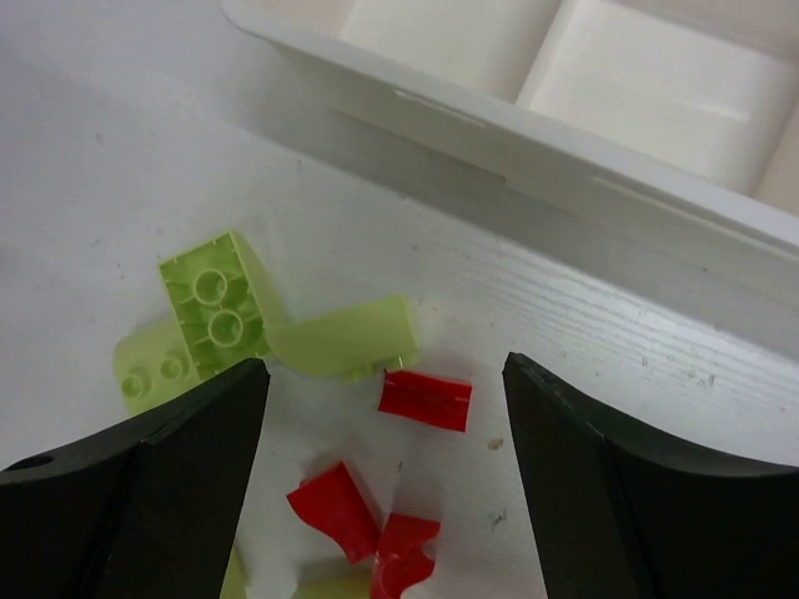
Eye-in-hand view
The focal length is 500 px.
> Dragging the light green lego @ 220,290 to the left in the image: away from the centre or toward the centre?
away from the centre
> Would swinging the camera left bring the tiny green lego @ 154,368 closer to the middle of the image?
yes
